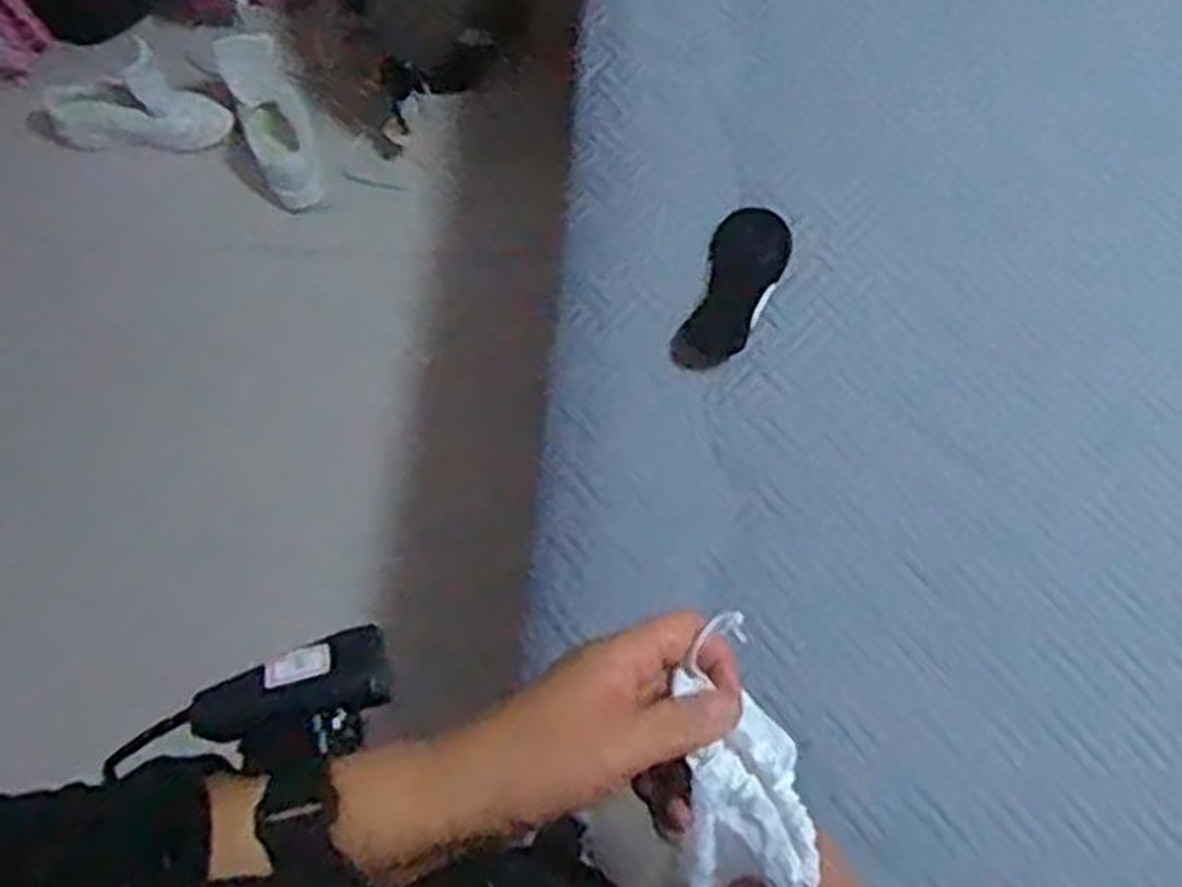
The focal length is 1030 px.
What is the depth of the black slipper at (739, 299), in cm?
107.3
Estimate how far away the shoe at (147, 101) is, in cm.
166.7
